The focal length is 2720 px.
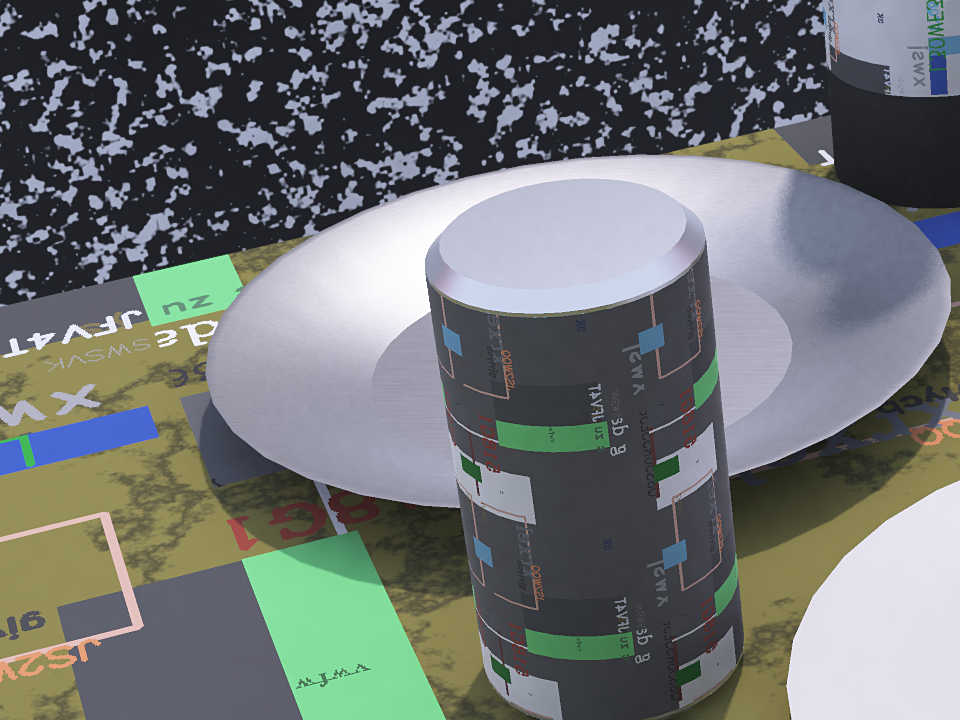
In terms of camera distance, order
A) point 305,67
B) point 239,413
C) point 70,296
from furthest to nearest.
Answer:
1. point 305,67
2. point 70,296
3. point 239,413

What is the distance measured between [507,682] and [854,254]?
23.3 cm

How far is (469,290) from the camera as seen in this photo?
618mm

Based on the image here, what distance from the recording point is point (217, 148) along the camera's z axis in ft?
4.00

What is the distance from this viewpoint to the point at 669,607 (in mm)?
649

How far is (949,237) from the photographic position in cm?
87.8

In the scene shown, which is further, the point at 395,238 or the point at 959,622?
the point at 395,238

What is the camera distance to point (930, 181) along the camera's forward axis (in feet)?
2.93

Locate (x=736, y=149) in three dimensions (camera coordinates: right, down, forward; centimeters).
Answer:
(9.0, -7.4, 95.9)

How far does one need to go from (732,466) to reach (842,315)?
0.11m

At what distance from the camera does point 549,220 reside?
0.64 m

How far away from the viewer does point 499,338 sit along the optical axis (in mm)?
616

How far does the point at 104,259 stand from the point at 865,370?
53.2 centimetres

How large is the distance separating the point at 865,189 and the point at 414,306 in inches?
6.29

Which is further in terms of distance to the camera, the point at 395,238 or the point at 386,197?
the point at 386,197

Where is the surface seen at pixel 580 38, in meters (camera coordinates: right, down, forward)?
(0.046, -0.147, 1.244)

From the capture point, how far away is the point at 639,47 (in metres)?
1.25
